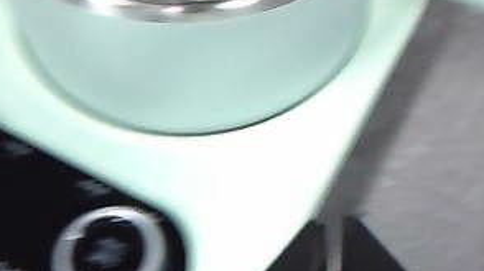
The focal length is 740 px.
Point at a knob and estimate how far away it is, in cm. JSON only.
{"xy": [109, 257], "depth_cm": 24.9}
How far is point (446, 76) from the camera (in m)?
0.385
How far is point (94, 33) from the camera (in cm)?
24.0
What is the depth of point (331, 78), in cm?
31.2
